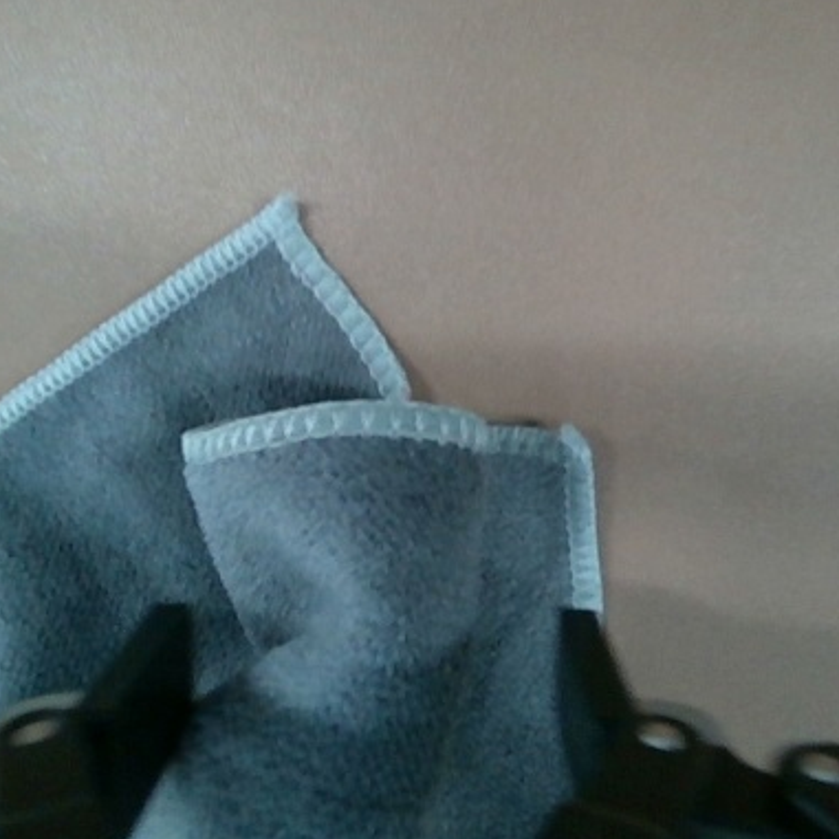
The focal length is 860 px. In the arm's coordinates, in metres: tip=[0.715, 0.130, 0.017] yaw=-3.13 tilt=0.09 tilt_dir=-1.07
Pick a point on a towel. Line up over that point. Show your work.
Towel: pixel (366, 575)
Where the gripper would land: (381, 646)
Offset right in the picture ~ 0.001 m
Offset up in the picture ~ 0.025 m
Picture right, in the arm's axes = (cos(yaw), sin(yaw)) = (cos(-3.13), sin(-3.13)) = (-1.000, -0.012)
Picture up, in the arm's axes = (-sin(yaw), cos(yaw)) = (0.012, -1.000)
Move = offset right * picture right + offset up * picture up = 0.001 * (-1.000, -0.012) + 0.025 * (0.012, -1.000) = (-0.001, -0.025) m
New position = tip + move = (0.715, 0.130) + (-0.001, -0.025) = (0.714, 0.105) m
Distance to move = sqrt((-0.001)**2 + (-0.025)**2) = 0.025 m
Lined up already (within 0.02 m)? 0.025 >= 0.02, so no
